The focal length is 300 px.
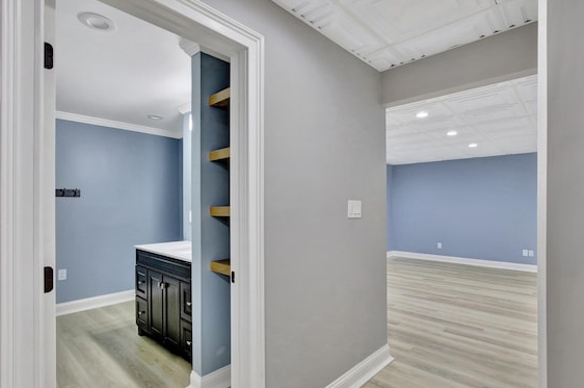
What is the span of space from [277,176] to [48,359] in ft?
3.88

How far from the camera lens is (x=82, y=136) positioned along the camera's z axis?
13.0 ft

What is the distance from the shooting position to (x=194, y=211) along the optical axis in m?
2.16

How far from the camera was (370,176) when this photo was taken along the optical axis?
242cm

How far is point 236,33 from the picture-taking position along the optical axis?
1430 mm

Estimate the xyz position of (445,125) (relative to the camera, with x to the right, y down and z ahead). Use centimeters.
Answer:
(215, -96, 424)

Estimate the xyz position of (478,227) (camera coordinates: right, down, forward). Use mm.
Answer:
(4397, 792, 7086)

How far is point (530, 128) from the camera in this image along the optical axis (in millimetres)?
4345

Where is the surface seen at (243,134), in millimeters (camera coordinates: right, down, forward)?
(-248, -301, 1512)

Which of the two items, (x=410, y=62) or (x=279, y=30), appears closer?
(x=279, y=30)

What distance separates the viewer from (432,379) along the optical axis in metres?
2.28

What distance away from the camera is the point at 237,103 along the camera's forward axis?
5.05 ft

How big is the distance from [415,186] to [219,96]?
7.14 meters

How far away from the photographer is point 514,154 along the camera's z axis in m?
6.61

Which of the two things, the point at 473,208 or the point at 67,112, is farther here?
the point at 473,208

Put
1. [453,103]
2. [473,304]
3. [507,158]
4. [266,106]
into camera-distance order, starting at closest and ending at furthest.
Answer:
[266,106]
[453,103]
[473,304]
[507,158]

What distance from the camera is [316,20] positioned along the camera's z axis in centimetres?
179

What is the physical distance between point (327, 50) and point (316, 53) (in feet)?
0.45

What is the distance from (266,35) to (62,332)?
3640mm

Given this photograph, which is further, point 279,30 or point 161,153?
point 161,153

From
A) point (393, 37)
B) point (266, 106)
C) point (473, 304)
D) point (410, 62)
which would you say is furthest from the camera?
point (473, 304)

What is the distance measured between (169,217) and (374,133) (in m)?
3.70

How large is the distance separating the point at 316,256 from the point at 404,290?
3655mm
